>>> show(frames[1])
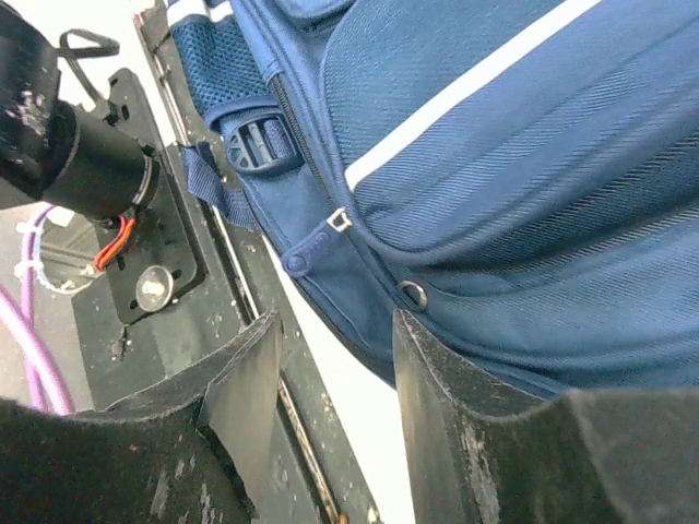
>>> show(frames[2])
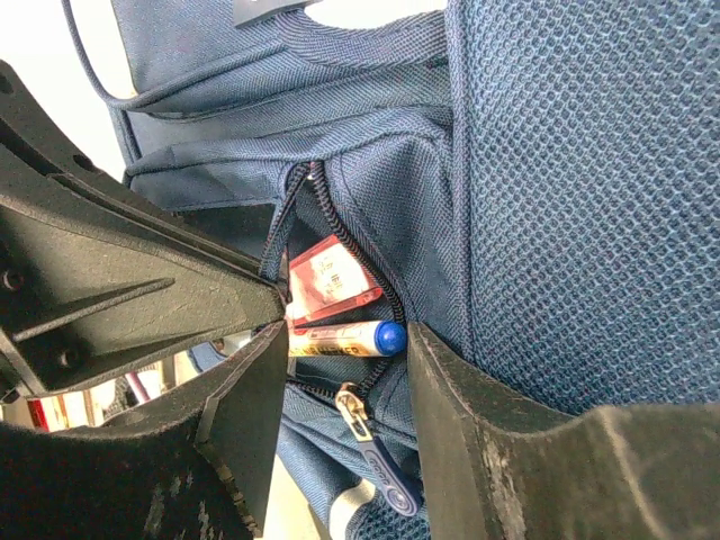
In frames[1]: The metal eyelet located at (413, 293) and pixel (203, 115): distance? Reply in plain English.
They're about 6.1 in apart.
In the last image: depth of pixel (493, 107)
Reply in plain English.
Estimated at 3.8 in.
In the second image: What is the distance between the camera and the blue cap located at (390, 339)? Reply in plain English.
The camera is 5.4 in from the blue cap located at (390, 339).
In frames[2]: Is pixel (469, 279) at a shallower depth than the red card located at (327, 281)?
yes
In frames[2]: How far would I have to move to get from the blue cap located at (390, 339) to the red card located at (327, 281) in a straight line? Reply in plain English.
1.3 in or so.
